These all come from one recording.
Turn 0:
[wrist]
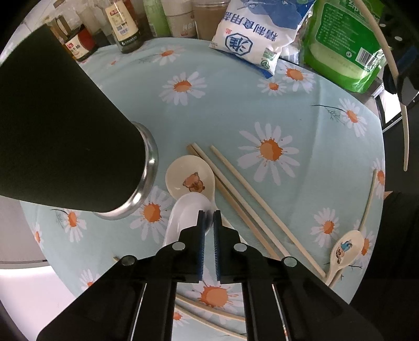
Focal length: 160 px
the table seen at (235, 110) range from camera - 0.167 m
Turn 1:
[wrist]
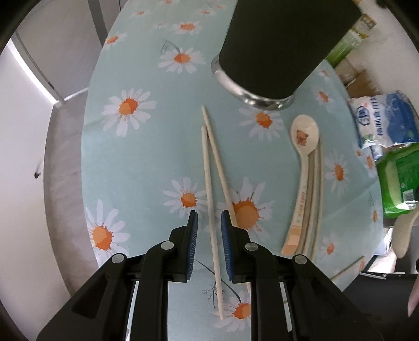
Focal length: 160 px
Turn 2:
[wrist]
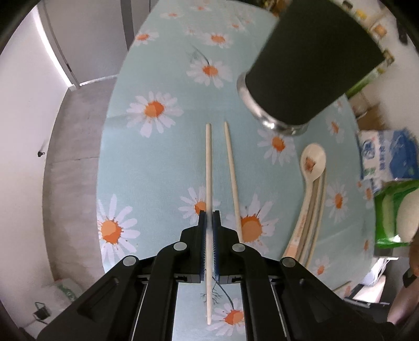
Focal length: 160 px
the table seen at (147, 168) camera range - 0.145 m
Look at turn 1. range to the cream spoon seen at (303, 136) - 0.168 m
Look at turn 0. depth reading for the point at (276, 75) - 0.177 m
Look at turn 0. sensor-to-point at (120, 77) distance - 0.205 m
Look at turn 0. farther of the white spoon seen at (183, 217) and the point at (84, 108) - the white spoon seen at (183, 217)
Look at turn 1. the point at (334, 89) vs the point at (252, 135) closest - the point at (252, 135)
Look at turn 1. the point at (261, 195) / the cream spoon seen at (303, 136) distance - 0.093 m
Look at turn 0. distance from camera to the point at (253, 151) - 0.154 m
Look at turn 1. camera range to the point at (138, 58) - 0.160 m
